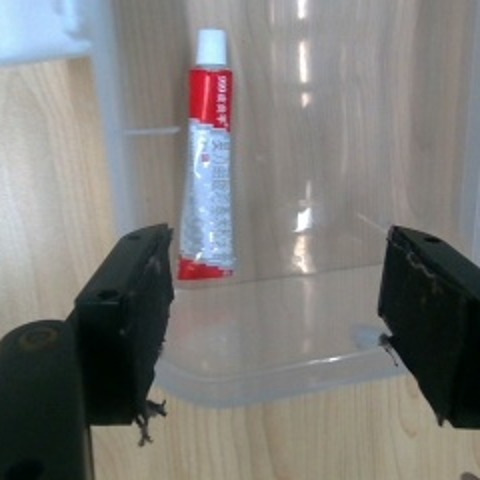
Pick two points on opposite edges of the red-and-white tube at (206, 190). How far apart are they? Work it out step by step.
True size ≈ 12.6 cm
Opposite edges: (206, 31), (206, 279)
Size in pixels = 279 - 31 = 248 px
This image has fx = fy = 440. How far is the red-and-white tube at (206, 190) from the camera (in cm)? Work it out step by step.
Depth = focal length × true size / size in pixels = 440 × 12.6 / 248 = 22.4 cm
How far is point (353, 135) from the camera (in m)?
0.25
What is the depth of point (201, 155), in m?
0.22
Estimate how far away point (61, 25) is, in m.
0.14
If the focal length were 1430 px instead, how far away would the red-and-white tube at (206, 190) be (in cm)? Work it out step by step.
Depth = focal length × true size / size in pixels = 1430 × 12.6 / 248 = 72.7 cm
